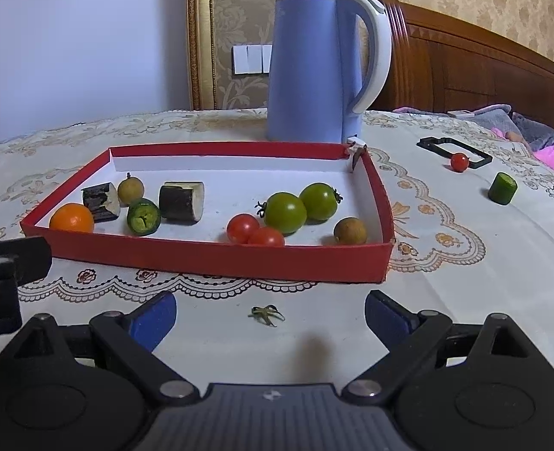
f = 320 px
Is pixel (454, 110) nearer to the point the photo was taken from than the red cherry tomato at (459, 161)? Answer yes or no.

No

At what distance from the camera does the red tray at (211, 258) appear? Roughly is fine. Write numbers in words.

Twenty-one centimetres

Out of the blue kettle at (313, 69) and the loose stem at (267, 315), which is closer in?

The loose stem

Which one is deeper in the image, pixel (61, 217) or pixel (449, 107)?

Pixel (449, 107)

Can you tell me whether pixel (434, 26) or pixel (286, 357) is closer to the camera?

Pixel (286, 357)

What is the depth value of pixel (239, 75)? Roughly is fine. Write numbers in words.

Eighty-eight centimetres

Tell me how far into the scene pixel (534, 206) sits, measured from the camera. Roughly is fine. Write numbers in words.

Thirty-two centimetres

